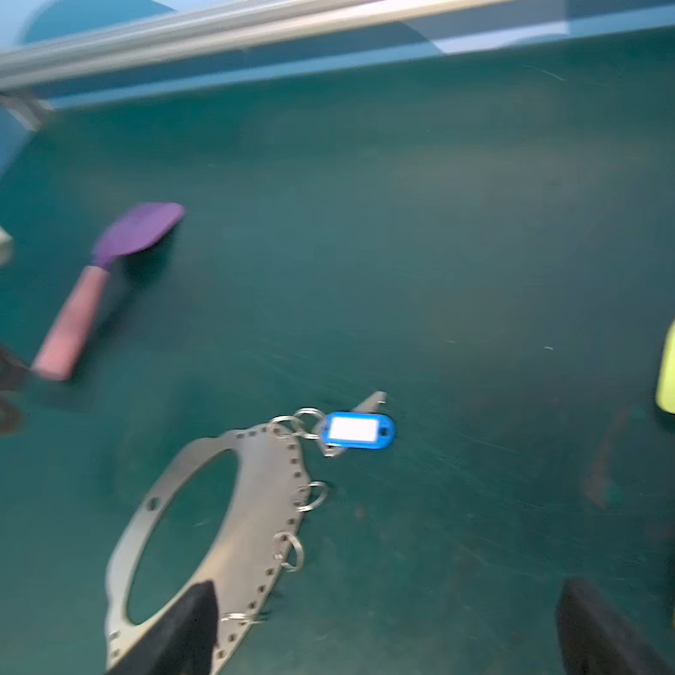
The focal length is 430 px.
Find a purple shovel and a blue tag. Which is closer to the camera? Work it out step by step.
Purple shovel: pixel (143, 227), depth ≈ 44.1 cm
Blue tag: pixel (353, 430), depth ≈ 28.5 cm
Depths: 28.5 < 44.1
Answer: blue tag
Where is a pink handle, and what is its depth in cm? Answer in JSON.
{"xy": [66, 339], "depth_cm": 38.3}
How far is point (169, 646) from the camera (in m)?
0.077
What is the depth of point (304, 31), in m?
0.426
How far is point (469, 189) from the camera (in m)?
0.360
